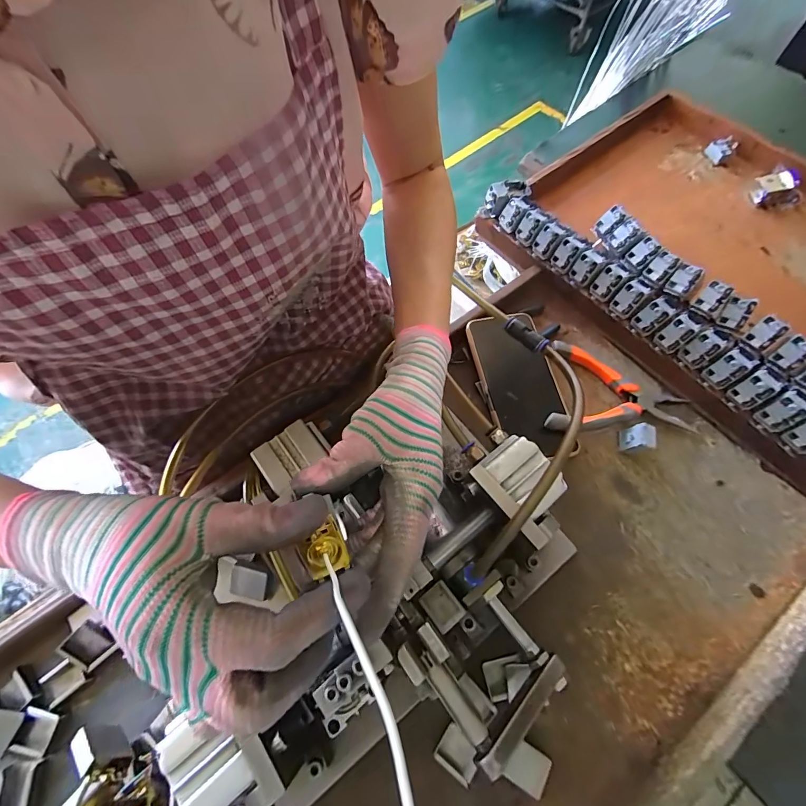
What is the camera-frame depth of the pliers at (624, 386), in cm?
38.8
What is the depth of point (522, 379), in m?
0.39
